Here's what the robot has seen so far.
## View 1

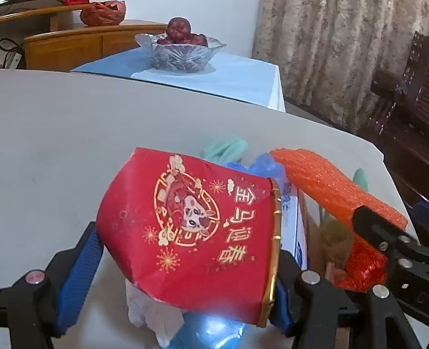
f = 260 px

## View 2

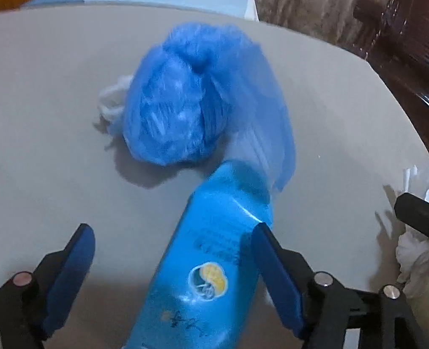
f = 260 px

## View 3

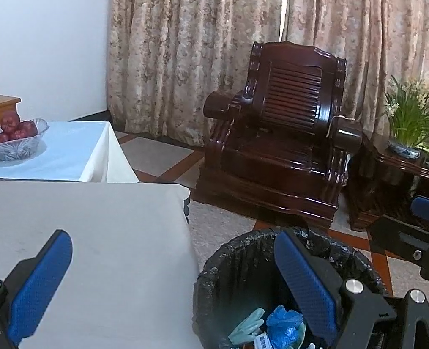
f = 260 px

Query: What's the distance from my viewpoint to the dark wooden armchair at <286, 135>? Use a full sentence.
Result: The camera is separated from the dark wooden armchair at <286, 135> by 179.3 cm.
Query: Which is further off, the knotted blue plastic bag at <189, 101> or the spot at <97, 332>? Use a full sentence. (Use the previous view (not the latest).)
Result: Given the knotted blue plastic bag at <189, 101> and the spot at <97, 332>, the farther one from the lens is the knotted blue plastic bag at <189, 101>.
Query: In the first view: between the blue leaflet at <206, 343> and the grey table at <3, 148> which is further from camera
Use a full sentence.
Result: Depth comparison of the blue leaflet at <206, 343> and the grey table at <3, 148>: the farther is the grey table.
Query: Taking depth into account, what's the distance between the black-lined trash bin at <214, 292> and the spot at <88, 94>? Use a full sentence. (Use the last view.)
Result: The segment joining the black-lined trash bin at <214, 292> and the spot at <88, 94> has a length of 251.8 cm.
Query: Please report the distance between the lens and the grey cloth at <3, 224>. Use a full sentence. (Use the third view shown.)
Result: From the look of it, the grey cloth at <3, 224> is 40.8 cm from the camera.
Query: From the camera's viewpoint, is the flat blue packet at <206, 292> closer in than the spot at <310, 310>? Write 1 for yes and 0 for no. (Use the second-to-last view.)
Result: 0
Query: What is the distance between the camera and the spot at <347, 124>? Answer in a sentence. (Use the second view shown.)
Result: The distance between the camera and the spot at <347, 124> comes out to 23.2 cm.
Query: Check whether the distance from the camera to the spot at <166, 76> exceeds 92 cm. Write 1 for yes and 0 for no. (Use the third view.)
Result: 1
